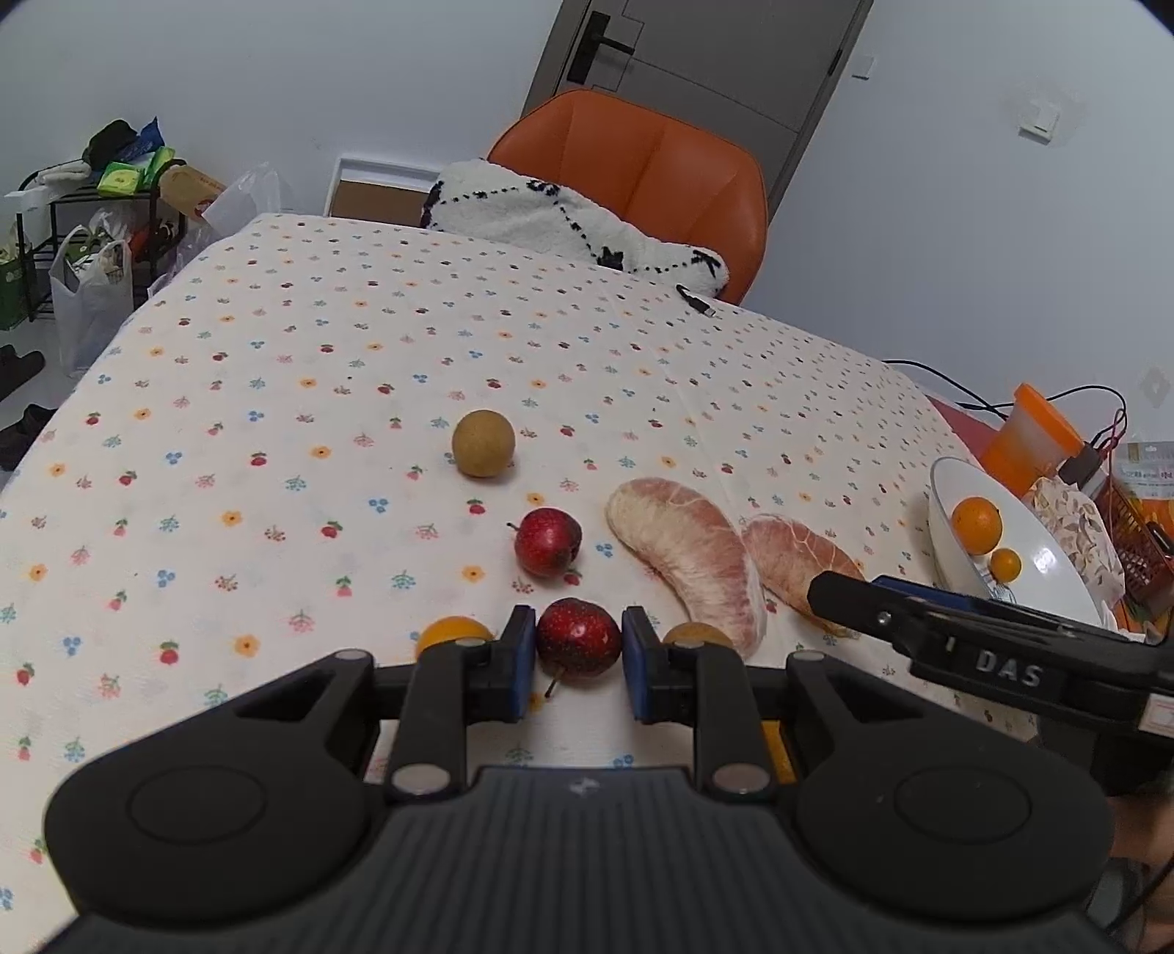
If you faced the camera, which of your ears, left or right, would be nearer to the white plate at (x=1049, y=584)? left
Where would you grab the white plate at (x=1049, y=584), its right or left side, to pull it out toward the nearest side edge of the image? right
